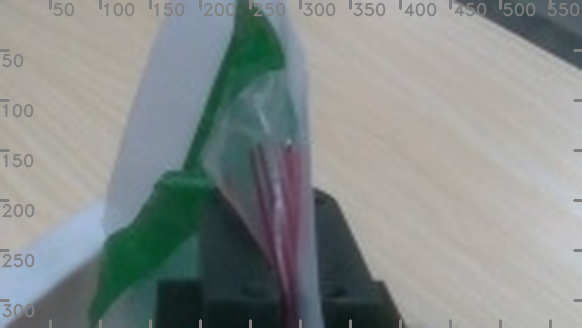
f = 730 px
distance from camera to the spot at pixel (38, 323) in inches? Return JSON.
{"value_in": 5.2}
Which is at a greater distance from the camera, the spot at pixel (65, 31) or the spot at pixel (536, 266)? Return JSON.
{"value": "spot at pixel (65, 31)"}
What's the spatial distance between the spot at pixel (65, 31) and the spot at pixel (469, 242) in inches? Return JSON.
{"value_in": 11.1}
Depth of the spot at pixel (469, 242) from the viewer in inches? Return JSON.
{"value_in": 15.2}
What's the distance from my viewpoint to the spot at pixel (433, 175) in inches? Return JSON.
{"value_in": 16.4}
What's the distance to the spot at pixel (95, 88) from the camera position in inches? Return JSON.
{"value_in": 16.9}
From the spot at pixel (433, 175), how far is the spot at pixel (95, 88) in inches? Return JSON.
{"value_in": 8.0}
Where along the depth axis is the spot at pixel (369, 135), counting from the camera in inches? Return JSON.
{"value_in": 17.0}
